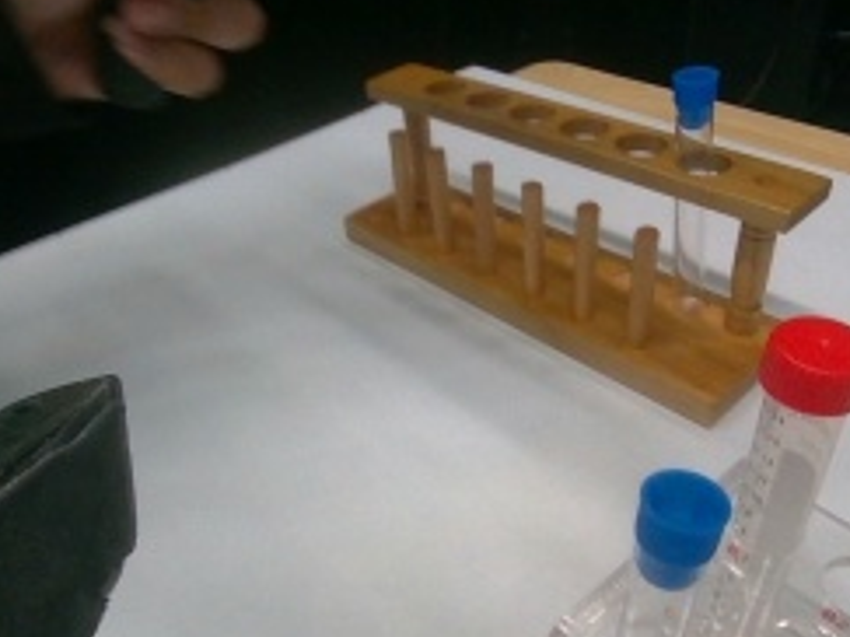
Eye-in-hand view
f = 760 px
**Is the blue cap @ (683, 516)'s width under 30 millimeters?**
yes

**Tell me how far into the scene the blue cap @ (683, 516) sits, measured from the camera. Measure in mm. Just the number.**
138

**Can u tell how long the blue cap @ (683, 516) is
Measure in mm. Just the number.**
22

